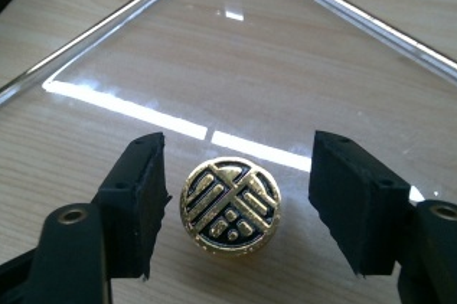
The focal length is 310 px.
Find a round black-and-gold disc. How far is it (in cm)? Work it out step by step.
Pixel: (229, 198)
Opposite edges: (180, 206), (278, 206)
Span in pixels = 278 − 180 = 98 px
Actual span ≈ 3.4 cm
Depth = focal length × actual span ÷ span in pixels = 310 × 3.4 ÷ 98 = 10.8 cm
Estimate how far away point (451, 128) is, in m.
0.139
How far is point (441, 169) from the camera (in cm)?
13.1
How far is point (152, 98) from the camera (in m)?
0.156
